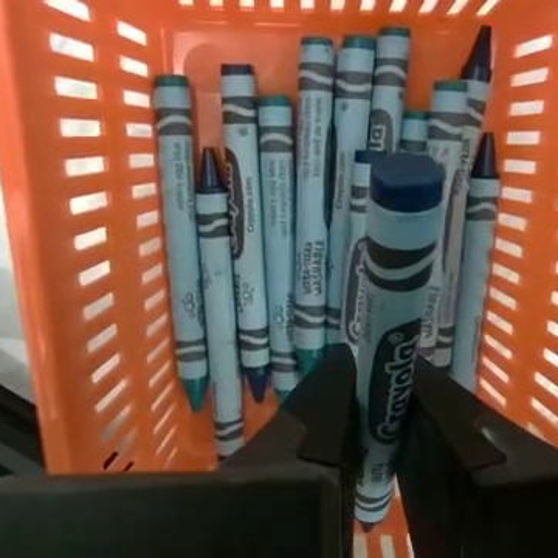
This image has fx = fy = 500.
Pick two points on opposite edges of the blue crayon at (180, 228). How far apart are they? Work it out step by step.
Actual size ~ 8.8 cm
Edges: (171, 74), (192, 410)
Apparent size = sqrt((192 - 171)**2 + (410 - 74)**2) = 337 px
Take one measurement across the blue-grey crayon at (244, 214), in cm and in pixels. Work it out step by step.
Actual size ~ 8.7 cm
Edges: (236, 63), (256, 401)
Apparent size = sqrt((256 - 236)**2 + (401 - 63)**2) = 339 px
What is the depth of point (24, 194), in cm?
7.7
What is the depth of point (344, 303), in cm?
12.6
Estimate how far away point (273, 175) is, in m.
0.121
